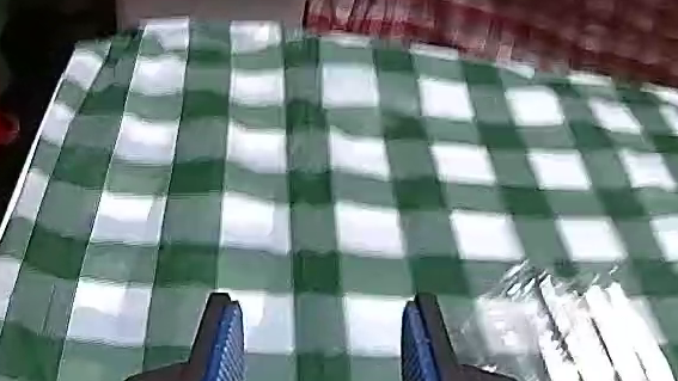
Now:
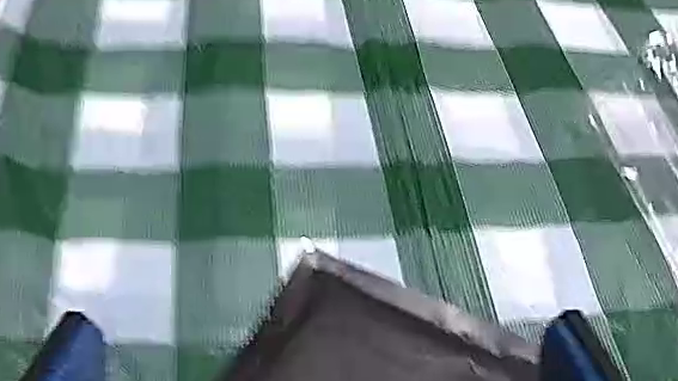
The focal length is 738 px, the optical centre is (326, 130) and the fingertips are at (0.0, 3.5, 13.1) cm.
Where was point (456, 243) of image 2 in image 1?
out of view
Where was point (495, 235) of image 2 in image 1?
out of view
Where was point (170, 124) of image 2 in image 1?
[141, 309]
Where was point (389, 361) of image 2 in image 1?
out of view
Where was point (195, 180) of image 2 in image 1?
[154, 355]
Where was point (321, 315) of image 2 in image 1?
out of view
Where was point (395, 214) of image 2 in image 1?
out of view
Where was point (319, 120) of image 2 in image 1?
[254, 314]
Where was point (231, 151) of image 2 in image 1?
[182, 335]
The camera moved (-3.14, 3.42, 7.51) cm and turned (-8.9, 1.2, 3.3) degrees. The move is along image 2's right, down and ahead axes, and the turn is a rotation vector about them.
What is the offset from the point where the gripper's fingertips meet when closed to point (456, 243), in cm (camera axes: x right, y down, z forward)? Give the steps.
Match in image 1: out of view, so can't triangulate
Estimated depth ~ 20.1 cm
Right of the camera = (x - centre x) * depth / focal length = (456 - 326) * 20.1 / 738 = 3.5 cm
Down from the camera = (y - centre y) * depth / focal length = (243 - 130) * 20.1 / 738 = 3.1 cm
Offset = (right, down, depth) - fingertips = (3.5, 3.1, 20.1) - (0.0, 3.5, 13.1) = (3.5, -0.4, 7.0) cm
If I closed now, would that point be between the fingertips? no
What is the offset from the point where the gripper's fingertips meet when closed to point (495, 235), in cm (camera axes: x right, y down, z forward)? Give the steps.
Match in image 1: out of view, so can't triangulate
Estimated depth ~ 20.4 cm
Right of the camera ~ 4.8 cm
Down from the camera ~ 3.0 cm
Offset = (right, down, depth) - fingertips = (4.8, 3.0, 20.4) - (0.0, 3.5, 13.1) = (4.8, -0.5, 7.3) cm
If I closed now, would that point be between the fingertips? no
